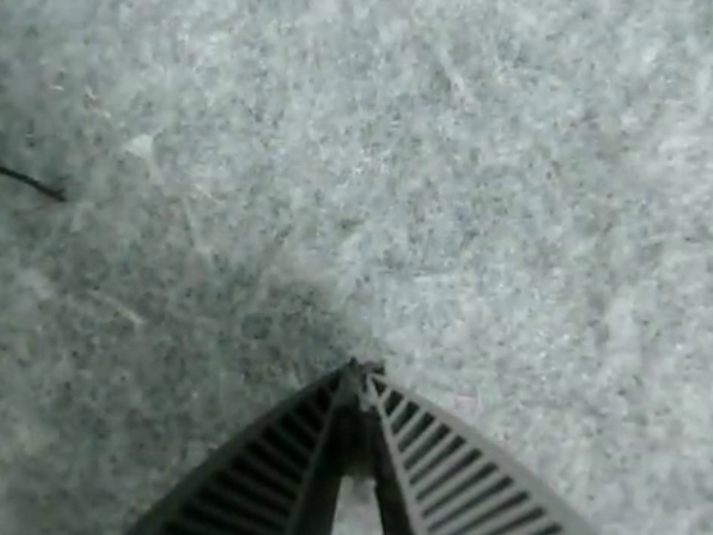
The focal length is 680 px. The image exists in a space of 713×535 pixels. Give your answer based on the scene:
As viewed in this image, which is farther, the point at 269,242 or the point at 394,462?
the point at 269,242

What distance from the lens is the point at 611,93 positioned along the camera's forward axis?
0.429ft

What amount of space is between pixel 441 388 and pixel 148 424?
0.057 m

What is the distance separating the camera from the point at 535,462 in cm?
12.7

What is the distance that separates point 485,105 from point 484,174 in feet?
0.044

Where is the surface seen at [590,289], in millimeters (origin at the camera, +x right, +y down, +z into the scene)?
(45, 4, 128)

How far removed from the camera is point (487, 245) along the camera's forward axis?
0.429 ft

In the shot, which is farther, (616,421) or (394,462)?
(616,421)

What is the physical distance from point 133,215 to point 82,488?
53 millimetres

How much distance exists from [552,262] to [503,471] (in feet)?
0.162

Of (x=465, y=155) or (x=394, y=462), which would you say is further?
(x=465, y=155)

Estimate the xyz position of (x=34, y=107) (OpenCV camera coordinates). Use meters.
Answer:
(-0.063, -0.031, 0.141)

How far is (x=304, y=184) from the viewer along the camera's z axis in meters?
0.135

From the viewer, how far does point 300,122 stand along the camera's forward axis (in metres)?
0.136

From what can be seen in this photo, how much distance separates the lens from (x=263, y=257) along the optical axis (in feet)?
0.441

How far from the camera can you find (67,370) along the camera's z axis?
0.136m

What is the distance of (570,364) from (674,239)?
3.1cm

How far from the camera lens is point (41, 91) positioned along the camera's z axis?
0.462 feet

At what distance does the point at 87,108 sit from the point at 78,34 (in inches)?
0.60

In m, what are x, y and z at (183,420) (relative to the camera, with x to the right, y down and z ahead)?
(-0.033, 0.029, 0.134)

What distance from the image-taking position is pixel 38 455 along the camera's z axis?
13.5cm
